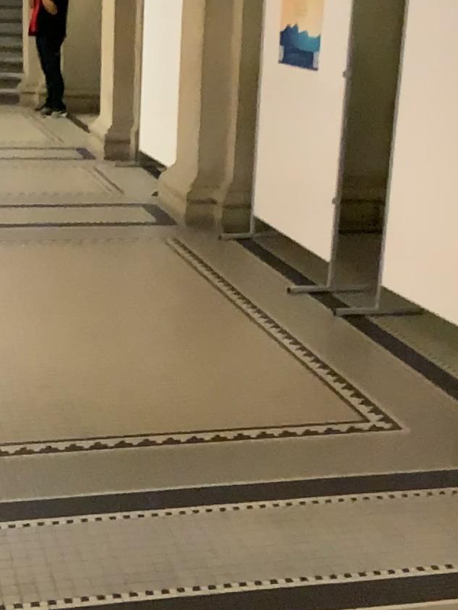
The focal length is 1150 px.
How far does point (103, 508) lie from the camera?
3.23 metres

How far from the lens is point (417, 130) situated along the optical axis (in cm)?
492

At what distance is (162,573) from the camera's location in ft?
9.47

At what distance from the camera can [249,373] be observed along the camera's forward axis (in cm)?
433

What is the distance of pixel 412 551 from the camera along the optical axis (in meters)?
3.07

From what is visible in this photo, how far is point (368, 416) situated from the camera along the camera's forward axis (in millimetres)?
3943

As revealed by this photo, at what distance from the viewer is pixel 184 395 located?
4.08m

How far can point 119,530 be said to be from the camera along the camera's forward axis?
10.2 ft

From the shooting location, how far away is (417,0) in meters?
4.85
